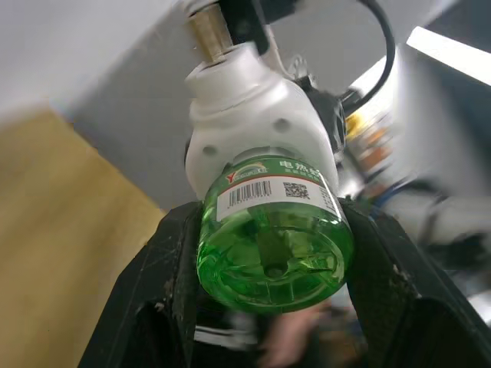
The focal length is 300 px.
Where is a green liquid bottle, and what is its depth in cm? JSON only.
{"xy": [275, 251], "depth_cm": 7.2}
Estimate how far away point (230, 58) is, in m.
0.104
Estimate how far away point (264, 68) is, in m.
0.111
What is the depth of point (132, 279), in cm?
6.4
